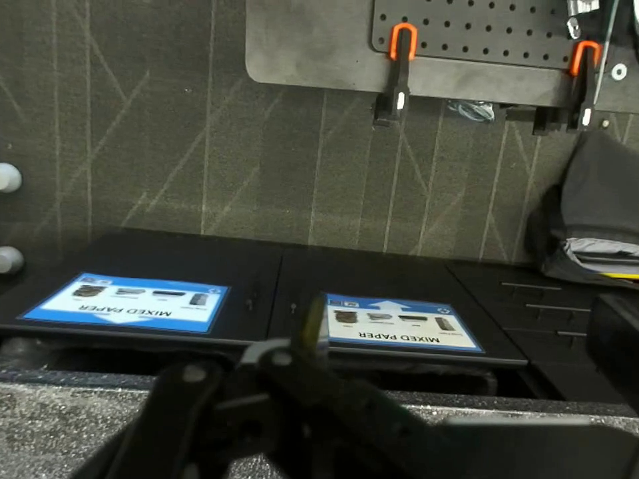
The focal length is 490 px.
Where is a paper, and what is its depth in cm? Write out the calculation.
Pixel: (100, 300)
Endpoints: (52, 295), (217, 309)
Size in the image = √((217 − 52)² + (309 − 295)²) = 166 px
Physical size ≈ 28.3 cm
Distance from the camera = focal length × physical size / size in the image = 490 × 28.3 / 166 = 83.5 cm
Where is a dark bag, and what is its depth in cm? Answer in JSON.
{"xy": [603, 233], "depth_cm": 131.5}
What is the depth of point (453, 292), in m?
1.158
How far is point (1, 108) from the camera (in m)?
1.264
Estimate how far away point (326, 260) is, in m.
1.288
